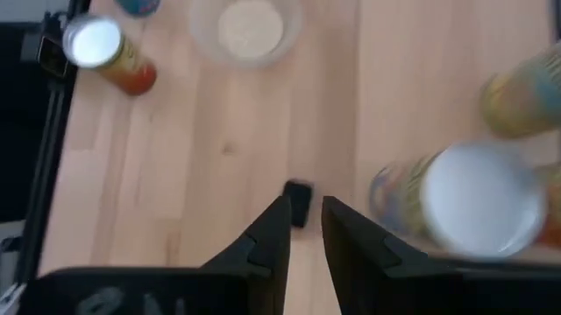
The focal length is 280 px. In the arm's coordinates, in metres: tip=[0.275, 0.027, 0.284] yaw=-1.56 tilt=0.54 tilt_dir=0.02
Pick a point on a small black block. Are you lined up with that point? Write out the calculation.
Small black block: pixel (298, 201)
Going straight down, the gripper lands at: (287, 206)
Error right in the picture ≈ 0.014 m
Error up in the picture ≈ 0.007 m
Picture right, in the arm's axes = (cos(yaw), sin(yaw)) = (cos(-1.56), sin(-1.56)) = (0.011, -1.000)
Picture up, in the arm's axes = (-sin(yaw), cos(yaw)) = (1.000, 0.011)
Move = error right × picture right + error up × picture up = 0.014 × (0.011, -1.000) + 0.007 × (1.000, 0.011) = (0.007, -0.014) m
Goal = tip + move = (0.275, 0.027) + (0.007, -0.014) = (0.282, 0.013) m
Distance to move = √(0.007² + (-0.014)²) = 0.016 m
Lined up (within 0.02 m)? 0.016 < 0.02, so yes
